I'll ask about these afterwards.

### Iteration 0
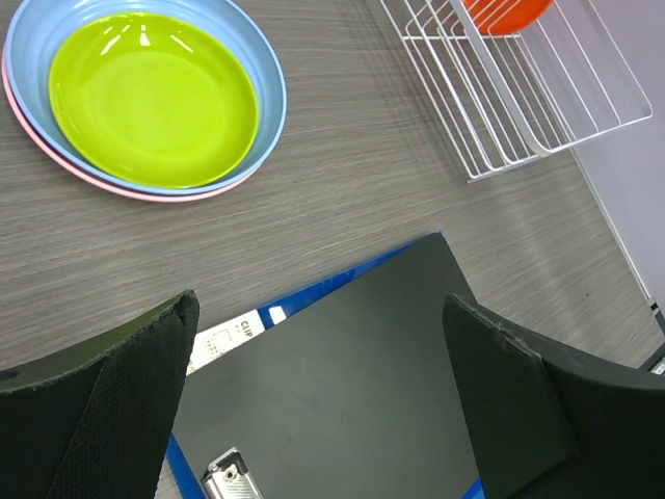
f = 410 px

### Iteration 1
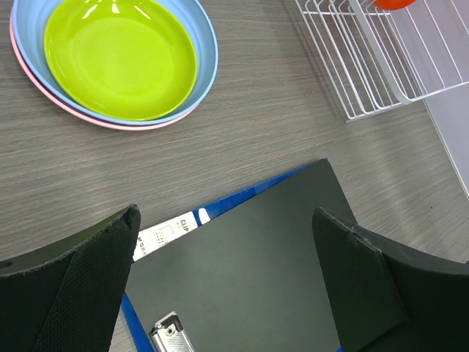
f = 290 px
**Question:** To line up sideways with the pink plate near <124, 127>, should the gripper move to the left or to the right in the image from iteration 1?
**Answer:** left

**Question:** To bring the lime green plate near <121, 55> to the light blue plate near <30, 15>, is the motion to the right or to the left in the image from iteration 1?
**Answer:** left

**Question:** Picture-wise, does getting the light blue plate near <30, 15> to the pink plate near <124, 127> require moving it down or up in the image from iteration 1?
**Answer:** down

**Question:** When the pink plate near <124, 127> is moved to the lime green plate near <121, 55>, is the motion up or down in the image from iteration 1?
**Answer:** up

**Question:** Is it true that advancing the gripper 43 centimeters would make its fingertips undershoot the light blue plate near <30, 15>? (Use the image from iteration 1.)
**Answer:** no

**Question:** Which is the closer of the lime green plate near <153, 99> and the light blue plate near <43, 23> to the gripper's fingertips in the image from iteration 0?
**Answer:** the lime green plate

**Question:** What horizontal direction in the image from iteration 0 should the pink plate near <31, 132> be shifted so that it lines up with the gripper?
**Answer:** right

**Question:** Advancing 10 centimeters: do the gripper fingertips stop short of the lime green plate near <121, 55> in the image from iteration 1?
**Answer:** yes

